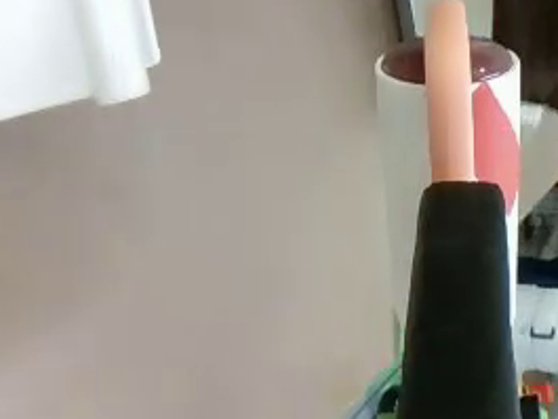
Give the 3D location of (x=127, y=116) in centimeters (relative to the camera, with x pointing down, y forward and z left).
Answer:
(-5.5, 45.1, 9.1)

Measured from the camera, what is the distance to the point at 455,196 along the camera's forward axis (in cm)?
15.9

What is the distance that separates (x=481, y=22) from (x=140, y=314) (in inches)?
21.13

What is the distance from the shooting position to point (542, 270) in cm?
219.1

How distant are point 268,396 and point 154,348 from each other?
0.407 feet

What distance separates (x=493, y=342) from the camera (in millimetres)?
119

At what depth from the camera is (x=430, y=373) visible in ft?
0.377

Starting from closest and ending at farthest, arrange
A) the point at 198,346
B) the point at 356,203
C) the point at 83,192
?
the point at 83,192
the point at 198,346
the point at 356,203

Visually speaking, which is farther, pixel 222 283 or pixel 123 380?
pixel 222 283

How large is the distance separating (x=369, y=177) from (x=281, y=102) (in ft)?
0.439

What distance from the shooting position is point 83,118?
42.5cm

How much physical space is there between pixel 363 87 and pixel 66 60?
34.2cm

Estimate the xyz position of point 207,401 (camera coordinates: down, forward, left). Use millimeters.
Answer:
(130, 513, 51)

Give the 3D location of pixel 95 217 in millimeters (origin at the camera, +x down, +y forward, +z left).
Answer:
(5, 436, 107)

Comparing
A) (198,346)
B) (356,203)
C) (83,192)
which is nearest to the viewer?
(83,192)

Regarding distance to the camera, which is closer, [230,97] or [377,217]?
[230,97]

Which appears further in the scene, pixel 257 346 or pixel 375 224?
pixel 375 224

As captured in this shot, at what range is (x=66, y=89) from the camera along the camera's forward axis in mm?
350

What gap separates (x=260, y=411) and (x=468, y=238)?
43.9 cm

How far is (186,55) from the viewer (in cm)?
48.3

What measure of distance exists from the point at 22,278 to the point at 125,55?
0.141m

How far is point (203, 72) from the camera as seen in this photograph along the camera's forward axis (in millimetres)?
496

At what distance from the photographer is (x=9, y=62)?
344 millimetres
